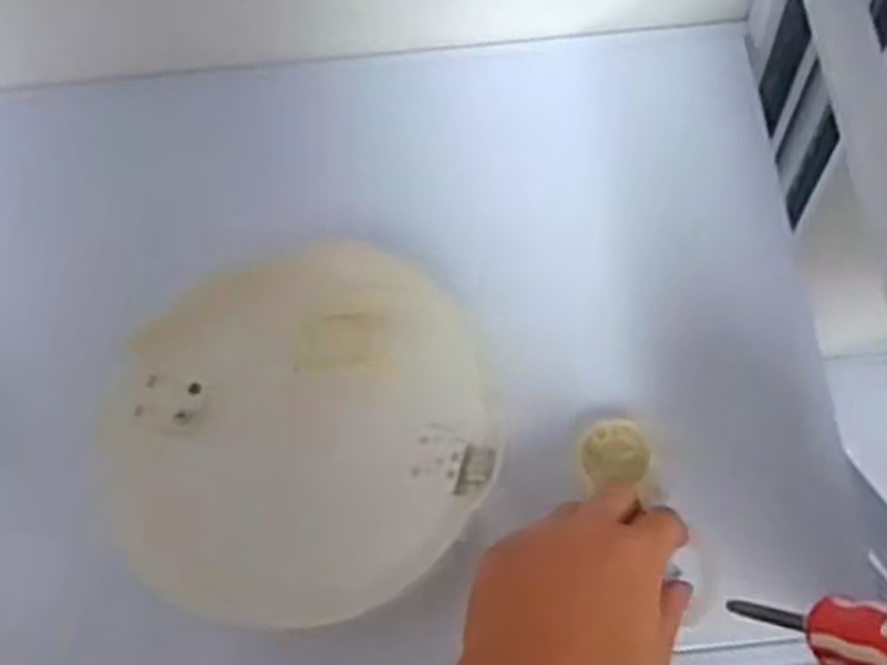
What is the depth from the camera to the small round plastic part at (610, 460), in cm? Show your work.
Edges: (614, 416), (614, 490)
Real span parallel to the image plane ≈ 4.1 cm
Span in pixels = 490 - 416 = 74 px
Focal length ≈ 1070 px
Depth = focal length * real span / span in pixels = 1070 * 4.1 / 74 = 59.3 cm
